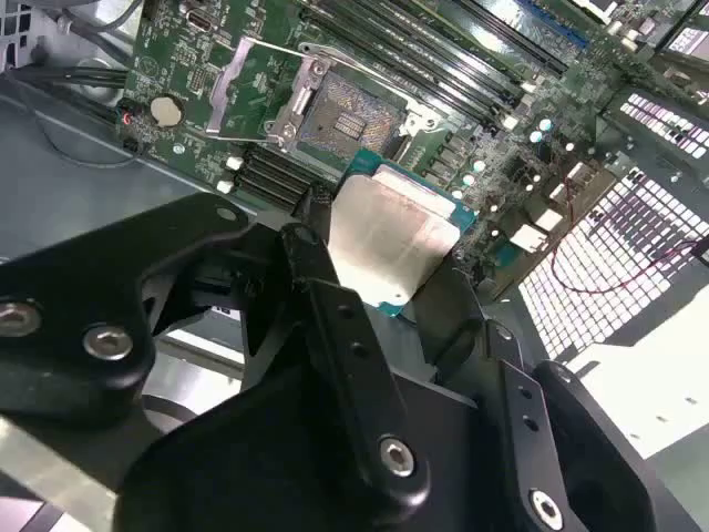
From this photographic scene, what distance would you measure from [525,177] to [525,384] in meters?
0.25

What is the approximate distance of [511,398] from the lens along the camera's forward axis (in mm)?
89

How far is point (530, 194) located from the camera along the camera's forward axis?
12.79 inches

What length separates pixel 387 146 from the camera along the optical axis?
0.30 meters

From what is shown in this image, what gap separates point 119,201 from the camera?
26.9cm

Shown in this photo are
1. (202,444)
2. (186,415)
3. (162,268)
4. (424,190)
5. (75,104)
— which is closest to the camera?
(202,444)

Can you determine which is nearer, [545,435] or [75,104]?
[545,435]

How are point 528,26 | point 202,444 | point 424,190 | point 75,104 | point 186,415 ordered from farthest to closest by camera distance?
point 186,415
point 75,104
point 528,26
point 424,190
point 202,444

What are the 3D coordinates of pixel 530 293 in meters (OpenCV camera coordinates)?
(0.127, 0.021, 0.315)

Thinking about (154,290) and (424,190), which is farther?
(424,190)

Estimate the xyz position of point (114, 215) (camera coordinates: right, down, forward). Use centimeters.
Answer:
(-14.0, -2.9, 25.7)

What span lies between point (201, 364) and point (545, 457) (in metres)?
0.18

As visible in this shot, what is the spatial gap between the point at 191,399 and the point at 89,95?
0.822 feet

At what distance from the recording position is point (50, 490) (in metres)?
0.06

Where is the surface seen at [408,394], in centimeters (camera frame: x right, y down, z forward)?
(1.1, 2.5, 8.5)

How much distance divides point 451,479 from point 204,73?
0.942 feet

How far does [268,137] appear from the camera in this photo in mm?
305

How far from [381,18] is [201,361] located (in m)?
0.22

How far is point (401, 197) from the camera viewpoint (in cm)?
13.8

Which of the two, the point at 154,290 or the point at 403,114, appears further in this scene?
the point at 403,114

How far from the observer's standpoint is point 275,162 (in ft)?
1.03

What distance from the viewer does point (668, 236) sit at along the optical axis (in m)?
0.23
